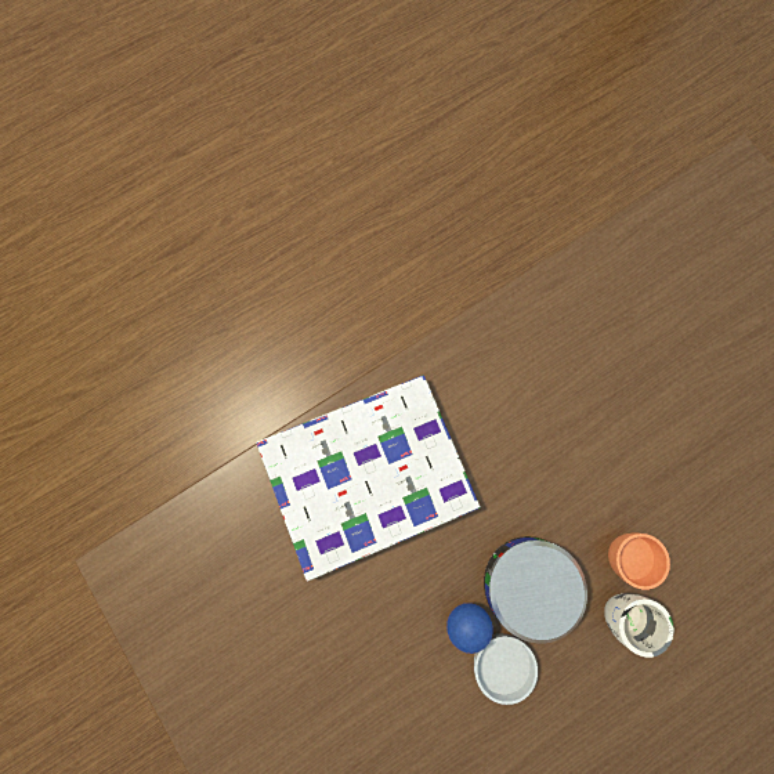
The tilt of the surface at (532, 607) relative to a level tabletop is 0 deg.
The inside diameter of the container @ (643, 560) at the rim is 42 mm.
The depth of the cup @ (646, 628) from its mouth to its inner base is 38 mm.
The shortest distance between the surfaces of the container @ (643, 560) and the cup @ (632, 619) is 5 mm.
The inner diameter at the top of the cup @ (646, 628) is 38 mm.
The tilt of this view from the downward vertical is 9 deg.
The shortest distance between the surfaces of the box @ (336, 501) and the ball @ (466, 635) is 71 mm.
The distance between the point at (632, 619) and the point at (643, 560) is 53 mm.
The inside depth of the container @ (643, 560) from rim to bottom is 18 mm.
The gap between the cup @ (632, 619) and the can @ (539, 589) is 23 mm.
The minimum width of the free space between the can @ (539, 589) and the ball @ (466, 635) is 5 mm.
